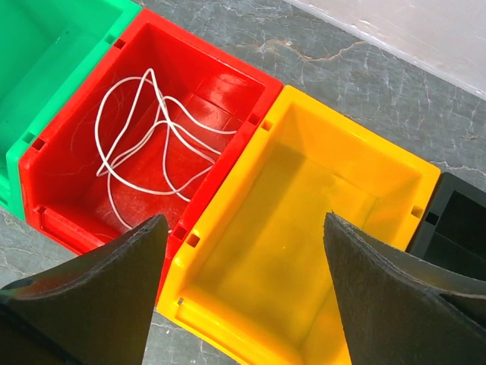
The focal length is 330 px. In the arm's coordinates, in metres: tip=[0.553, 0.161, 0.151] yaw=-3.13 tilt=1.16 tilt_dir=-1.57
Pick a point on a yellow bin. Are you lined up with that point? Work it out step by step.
Yellow bin: pixel (247, 293)
Where the gripper would land if lowered straight down: (240, 246)
Gap right in the image ≈ 0.007 m
Gap up in the image ≈ -0.037 m
Image right, in the arm's axes = (cos(yaw), sin(yaw)) = (cos(-3.13), sin(-3.13)) = (-1.000, -0.012)
Image up, in the arm's axes = (-sin(yaw), cos(yaw)) = (0.012, -1.000)
Move = gap right × image right + gap up × image up = 0.007 × (-1.000, -0.012) + (-0.037) × (0.012, -1.000) = (-0.007, 0.037) m
New position = tip + move = (0.553, 0.161) + (-0.007, 0.037) = (0.546, 0.198) m
Distance to move = √((-0.007)² + 0.037²) = 0.038 m
Lined up (within 0.02 m)? 0.038 ≥ 0.02, so no
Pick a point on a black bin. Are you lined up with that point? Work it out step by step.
Black bin: pixel (478, 239)
Where the gripper would land if lowered straight down: (240, 246)
Gap right in the image ≈ 0.185 m
Gap up in the image ≈ 0.003 m
Image right, in the arm's axes = (cos(yaw), sin(yaw)) = (cos(-3.13), sin(-3.13)) = (-1.000, -0.012)
Image up, in the arm's axes = (-sin(yaw), cos(yaw)) = (0.012, -1.000)
Move = gap right × image right + gap up × image up = 0.185 × (-1.000, -0.012) + 0.003 × (0.012, -1.000) = (-0.185, -0.005) m
New position = tip + move = (0.553, 0.161) + (-0.185, -0.005) = (0.368, 0.156) m
Distance to move = √((-0.185)² + (-0.005)²) = 0.185 m
Lined up (within 0.02 m)? 0.185 ≥ 0.02, so no
